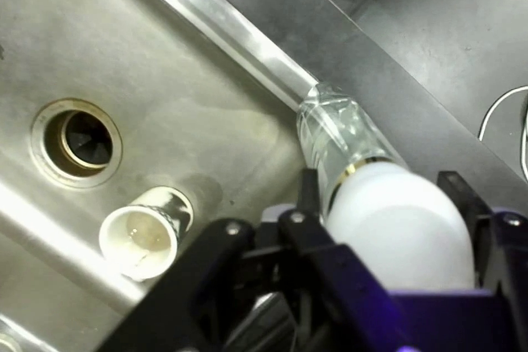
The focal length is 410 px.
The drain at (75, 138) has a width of 11.4 centimetres.
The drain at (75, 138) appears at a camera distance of 53.8 centimetres.
